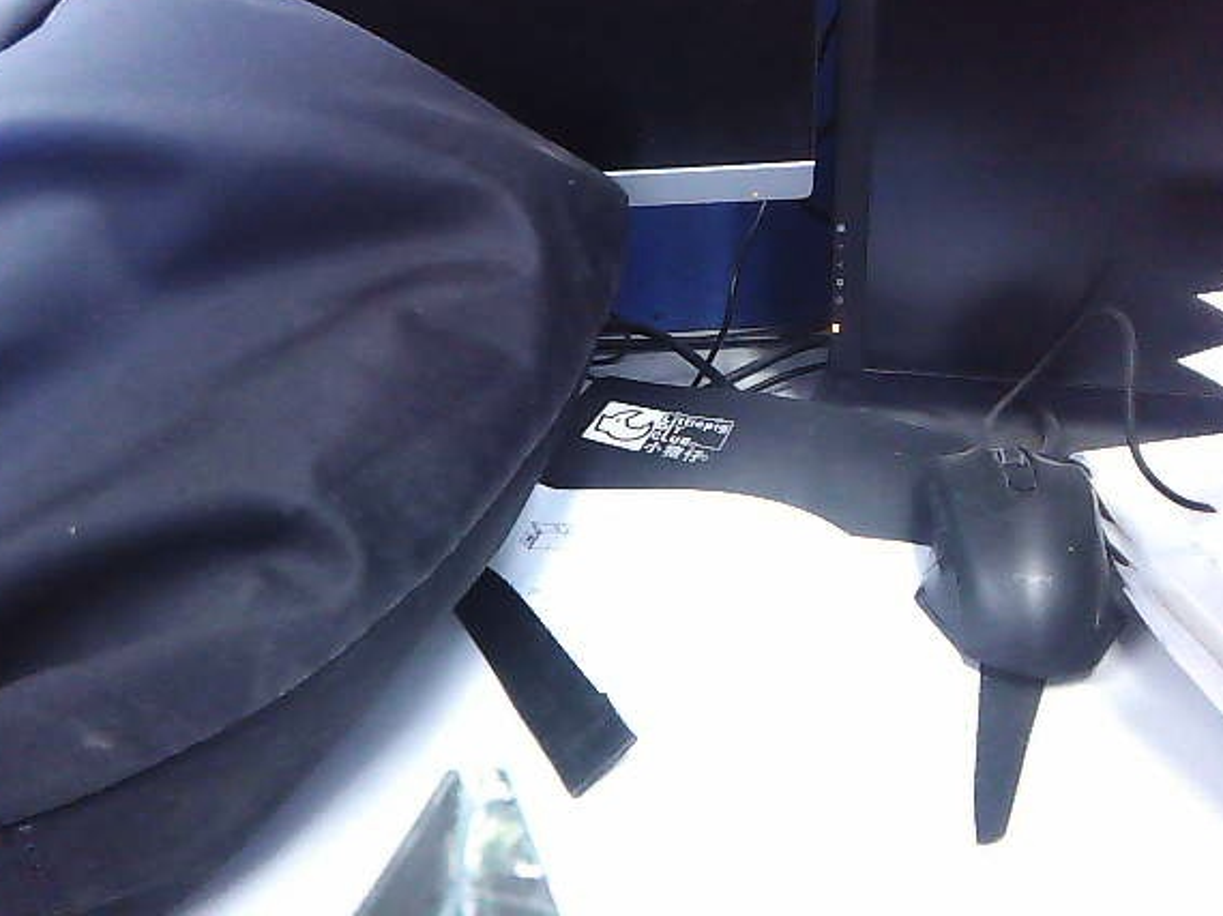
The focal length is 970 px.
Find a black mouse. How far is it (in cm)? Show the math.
Position in the image: (1013, 563)
Edges: (958, 650), (1120, 609)
Span in the image = sqrt((1120 - 958)^2 + (650 - 609)^2) = 167 px
Actual span: about 6.2 cm
Distance = focal length * actual span / span in the image = 970 * 6.2 / 167 = 36.0 cm
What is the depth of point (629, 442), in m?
0.479
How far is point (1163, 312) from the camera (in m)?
0.430
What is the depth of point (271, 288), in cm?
28.4
